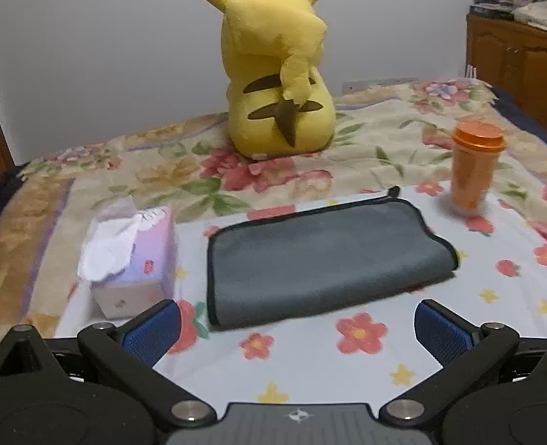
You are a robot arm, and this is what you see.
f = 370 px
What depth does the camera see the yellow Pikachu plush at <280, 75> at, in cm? 69.0 cm
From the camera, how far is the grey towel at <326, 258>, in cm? 44.8 cm
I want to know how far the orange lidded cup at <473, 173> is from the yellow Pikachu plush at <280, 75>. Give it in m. 0.420 m
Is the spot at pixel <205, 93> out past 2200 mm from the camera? no
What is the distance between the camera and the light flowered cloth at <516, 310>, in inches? 13.7 in
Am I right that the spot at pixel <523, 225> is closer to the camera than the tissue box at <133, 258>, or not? no
